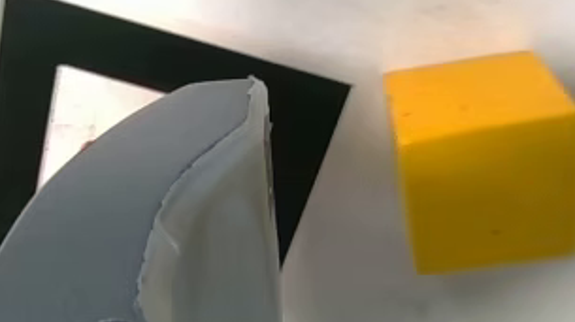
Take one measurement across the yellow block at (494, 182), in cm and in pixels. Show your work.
Real size ≈ 5.2 cm
Opposite edges: (476, 58), (506, 259)
Size in pixels = √((506 − 476)² + (259 − 58)²) = 203 px
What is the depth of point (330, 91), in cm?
20.3
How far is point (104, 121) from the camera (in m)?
0.21
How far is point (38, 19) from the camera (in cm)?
19.8
